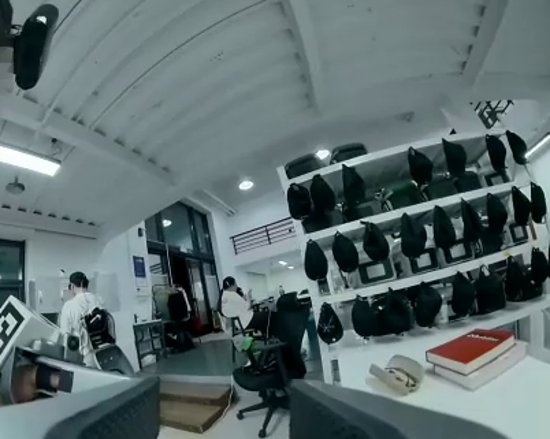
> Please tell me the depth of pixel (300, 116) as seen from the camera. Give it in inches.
approx. 88.6 in
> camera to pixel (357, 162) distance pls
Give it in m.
approx. 1.449 m
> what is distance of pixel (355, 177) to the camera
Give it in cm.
approx. 137.5 cm
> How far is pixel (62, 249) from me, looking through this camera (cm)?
approx. 199.8 cm
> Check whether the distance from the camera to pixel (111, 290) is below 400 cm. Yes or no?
yes
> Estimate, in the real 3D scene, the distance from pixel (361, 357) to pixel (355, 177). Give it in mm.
approx. 1046 mm
